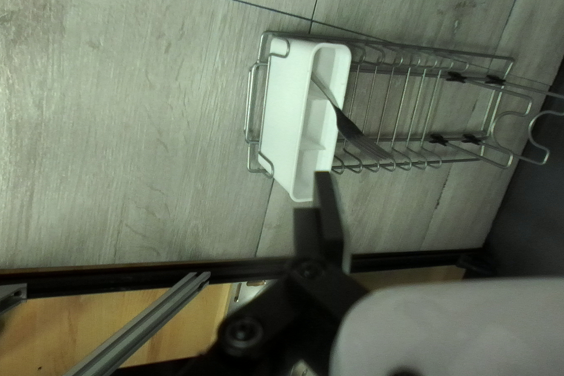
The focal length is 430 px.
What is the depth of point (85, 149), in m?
0.426
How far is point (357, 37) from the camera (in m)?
0.507
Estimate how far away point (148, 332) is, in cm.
42.6
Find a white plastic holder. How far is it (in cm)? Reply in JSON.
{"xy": [288, 122], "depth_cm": 42.3}
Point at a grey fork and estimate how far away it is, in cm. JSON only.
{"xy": [360, 135], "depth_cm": 40.5}
